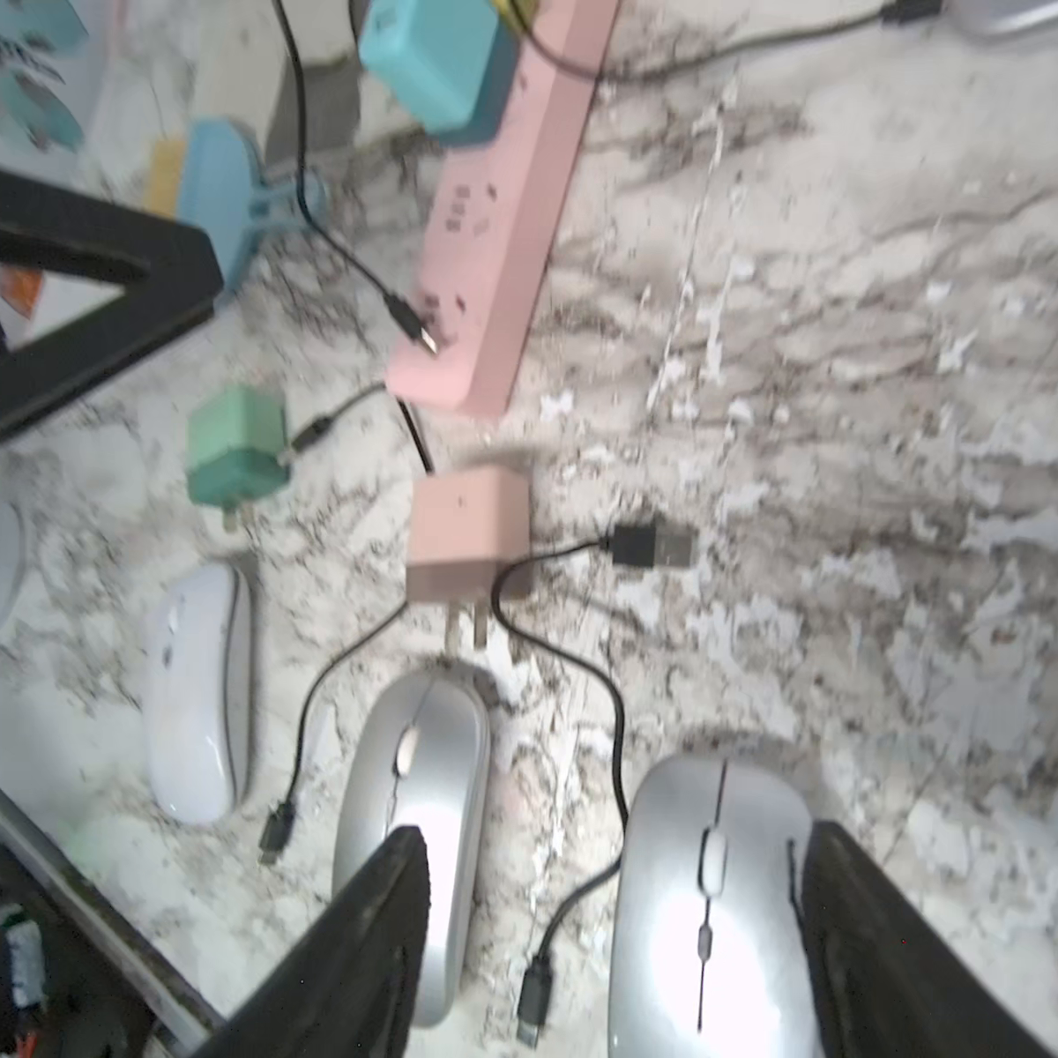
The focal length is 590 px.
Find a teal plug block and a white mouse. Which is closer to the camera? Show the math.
Teal plug block: at (427, 41), depth ≈ 19.4 cm
White mouse: at (197, 633), depth ≈ 26.7 cm
Compare the depths: 19.4 < 26.7
Closer to the camera: teal plug block
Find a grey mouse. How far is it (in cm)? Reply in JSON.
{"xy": [709, 957], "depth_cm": 15.4}
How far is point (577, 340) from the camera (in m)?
0.23
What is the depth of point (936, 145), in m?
0.19
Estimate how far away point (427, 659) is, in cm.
23.9
